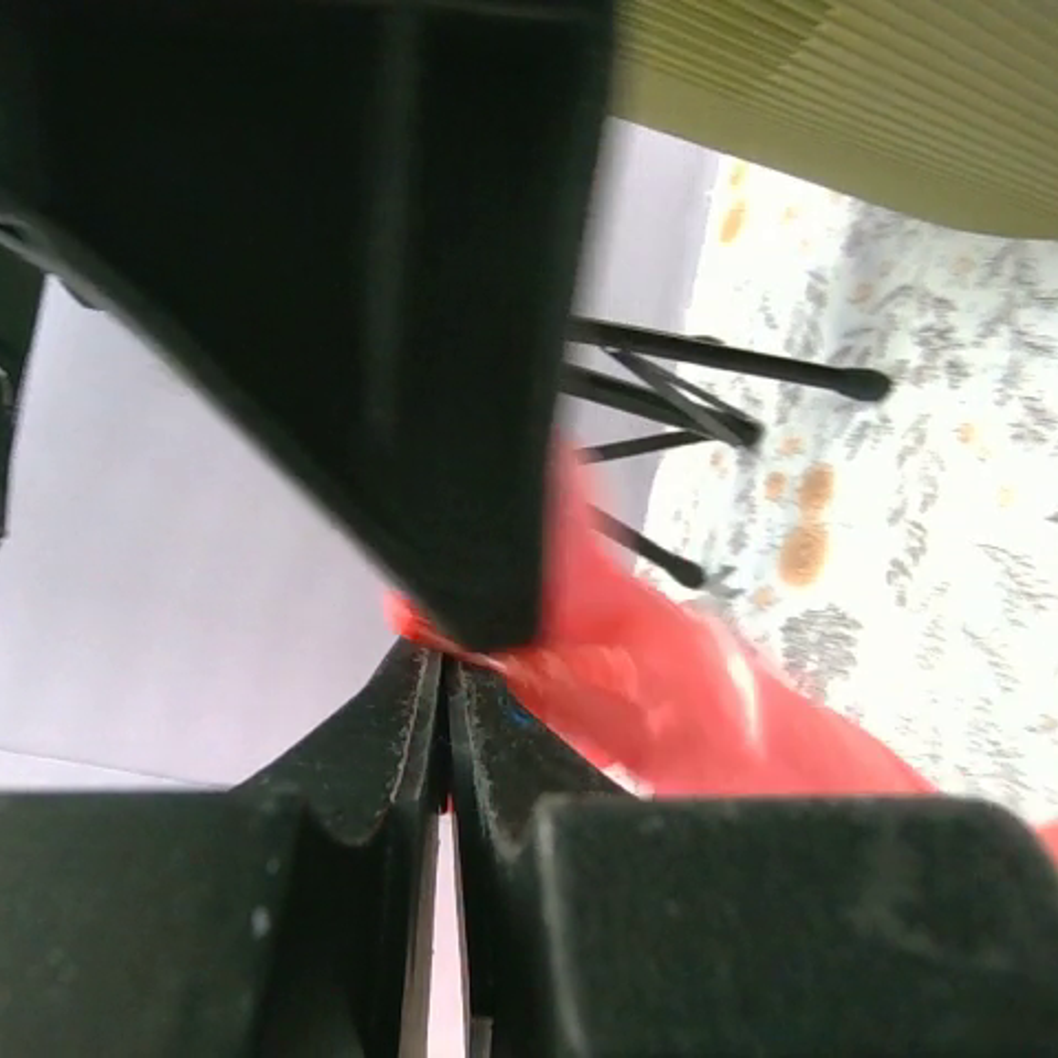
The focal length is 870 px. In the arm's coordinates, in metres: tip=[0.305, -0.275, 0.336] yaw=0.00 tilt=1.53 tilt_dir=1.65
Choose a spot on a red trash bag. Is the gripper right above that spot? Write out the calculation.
Red trash bag: at (644, 682)
Going straight down, the gripper lands at: (629, 681)
Gap right in the picture ≈ -0.004 m
Gap up in the picture ≈ 0.003 m
Picture right, in the arm's axes = (cos(yaw), sin(yaw)) = (cos(0.00), sin(0.00)) = (1.000, 0.000)
Picture up, in the arm's axes = (-sin(yaw), cos(yaw)) = (0.000, 1.000)
Move = gap right · picture right + gap up · picture up = -0.004 · (1.000, 0.000) + 0.003 · (0.000, 1.000) = (-0.004, 0.003) m
Target = tip + move = (0.305, -0.275) + (-0.004, 0.003) = (0.301, -0.272) m
Length of the move = √((-0.004)² + 0.003²) = 0.005 m
Lined up (within 0.02 m)? 0.005 < 0.02, so yes
